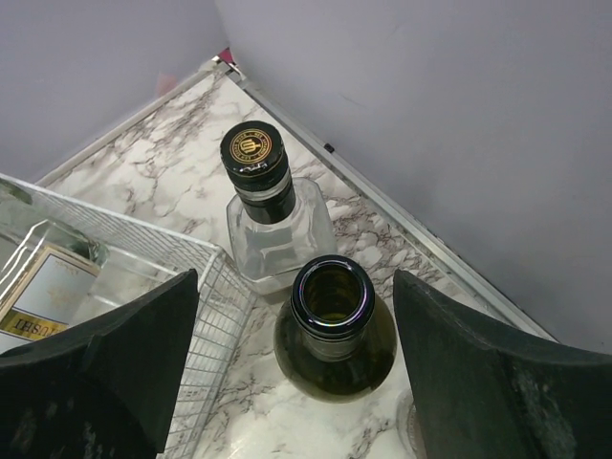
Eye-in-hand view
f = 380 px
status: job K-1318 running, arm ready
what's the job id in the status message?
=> the job id is K-1318.
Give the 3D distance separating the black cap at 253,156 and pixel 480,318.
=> 10.8 cm
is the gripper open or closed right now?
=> it's open.
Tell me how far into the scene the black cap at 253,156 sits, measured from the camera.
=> 16.0 cm
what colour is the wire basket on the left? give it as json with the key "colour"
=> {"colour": "white"}
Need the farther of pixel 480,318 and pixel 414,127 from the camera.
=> Pixel 414,127
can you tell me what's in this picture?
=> a couple of bottles stand on a marble-patterned surface next to a wire basket with another bottle lying in it, with gripper fingers in the foreground.
